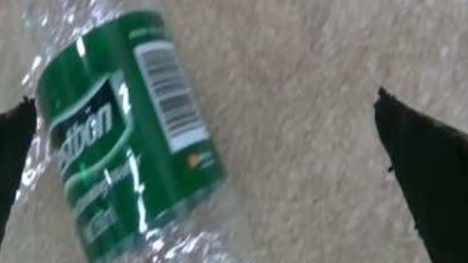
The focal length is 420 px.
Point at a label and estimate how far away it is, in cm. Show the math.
Position in the image: (132, 146)
Endpoints: (56, 162), (197, 104)
Span in the image = sqrt((197 - 56)^2 + (162 - 104)^2) = 152 px
Real span: about 5.4 cm
Distance from the camera = focal length * real span / span in the image = 420 * 5.4 / 152 = 14.9 cm
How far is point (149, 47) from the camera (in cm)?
15.2
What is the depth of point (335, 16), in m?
0.210
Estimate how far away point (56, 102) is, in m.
0.150
